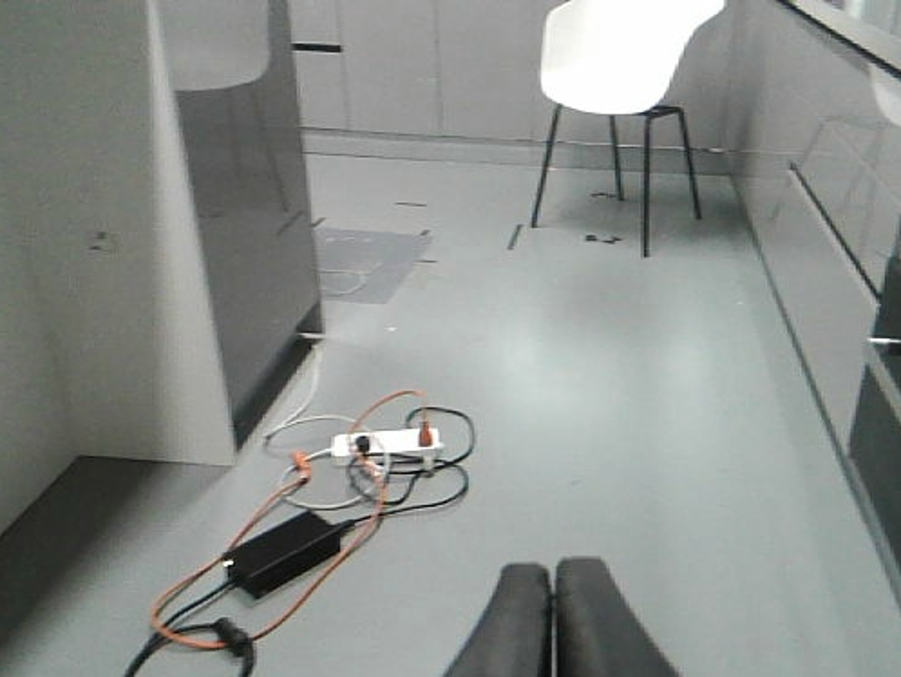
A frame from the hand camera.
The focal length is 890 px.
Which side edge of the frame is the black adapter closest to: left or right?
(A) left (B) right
A
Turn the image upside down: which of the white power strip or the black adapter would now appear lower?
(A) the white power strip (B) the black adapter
A
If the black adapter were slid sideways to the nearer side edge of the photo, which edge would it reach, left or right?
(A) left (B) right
A
